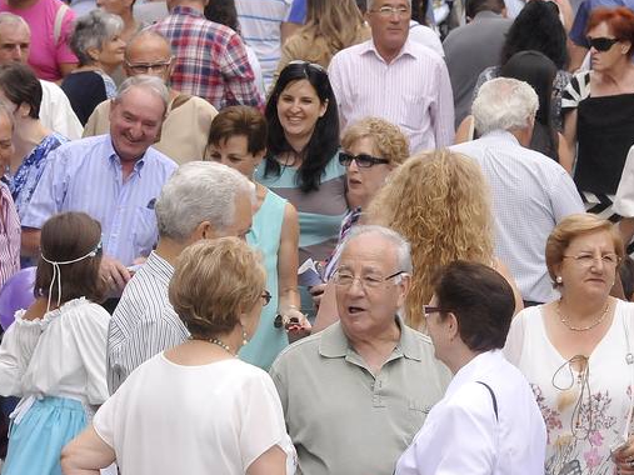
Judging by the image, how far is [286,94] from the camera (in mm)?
16381

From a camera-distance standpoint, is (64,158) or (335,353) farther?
(64,158)

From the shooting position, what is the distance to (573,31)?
76.4 feet

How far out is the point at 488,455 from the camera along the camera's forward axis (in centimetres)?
1029

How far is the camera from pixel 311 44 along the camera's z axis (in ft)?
67.2

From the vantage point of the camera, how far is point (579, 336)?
12.0 m

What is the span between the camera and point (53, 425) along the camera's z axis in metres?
13.1

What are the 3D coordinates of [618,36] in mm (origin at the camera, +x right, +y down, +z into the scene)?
(1293, -861, 18142)

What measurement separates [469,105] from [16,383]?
8341mm

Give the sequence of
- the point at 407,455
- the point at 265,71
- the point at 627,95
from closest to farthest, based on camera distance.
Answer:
the point at 407,455 < the point at 627,95 < the point at 265,71

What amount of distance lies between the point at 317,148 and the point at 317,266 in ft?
3.41

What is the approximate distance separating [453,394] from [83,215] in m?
3.16

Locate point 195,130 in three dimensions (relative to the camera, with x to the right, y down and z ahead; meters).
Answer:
(-0.50, -0.44, 17.60)

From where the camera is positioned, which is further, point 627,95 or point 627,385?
point 627,95

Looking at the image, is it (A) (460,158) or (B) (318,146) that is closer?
(A) (460,158)

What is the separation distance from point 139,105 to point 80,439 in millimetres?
4239

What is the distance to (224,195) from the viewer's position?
1235 centimetres

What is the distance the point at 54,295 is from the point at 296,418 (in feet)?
8.29

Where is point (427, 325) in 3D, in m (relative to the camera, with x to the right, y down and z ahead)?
(0.31, 0.25, 11.95)

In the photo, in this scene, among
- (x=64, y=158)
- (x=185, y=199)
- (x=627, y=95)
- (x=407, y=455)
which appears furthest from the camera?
(x=627, y=95)

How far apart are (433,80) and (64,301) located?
6131 millimetres

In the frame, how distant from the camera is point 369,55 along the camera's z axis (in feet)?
62.8

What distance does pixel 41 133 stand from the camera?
17.1m
